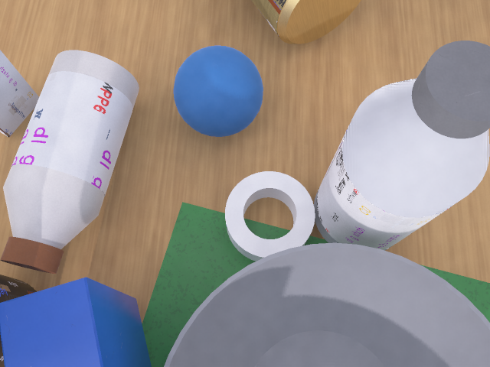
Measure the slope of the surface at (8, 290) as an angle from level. 90 degrees.
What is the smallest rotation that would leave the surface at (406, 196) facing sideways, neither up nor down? 27 degrees.
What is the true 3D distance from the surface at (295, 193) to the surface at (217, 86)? 78 mm.
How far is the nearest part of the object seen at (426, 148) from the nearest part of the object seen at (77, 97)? 125 mm.
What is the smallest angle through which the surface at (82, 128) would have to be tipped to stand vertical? 61 degrees.
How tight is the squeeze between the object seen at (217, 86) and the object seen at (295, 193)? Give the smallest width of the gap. 29 mm.
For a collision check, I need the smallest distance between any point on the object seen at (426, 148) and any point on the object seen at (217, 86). 57 mm.
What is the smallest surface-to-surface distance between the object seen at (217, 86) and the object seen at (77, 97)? 24 mm.
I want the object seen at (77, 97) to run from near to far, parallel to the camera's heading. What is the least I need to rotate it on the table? 11 degrees.
